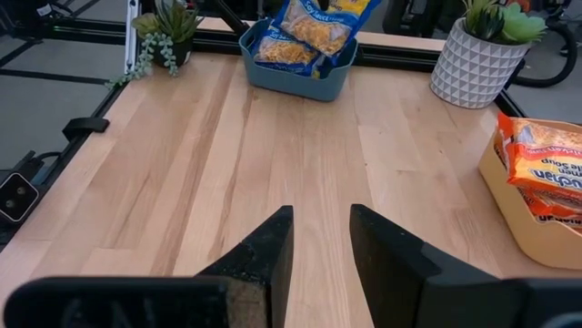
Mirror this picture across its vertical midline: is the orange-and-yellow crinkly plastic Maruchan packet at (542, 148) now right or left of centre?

left

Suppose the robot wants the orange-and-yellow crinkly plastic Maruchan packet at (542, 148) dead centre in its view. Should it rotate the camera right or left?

right

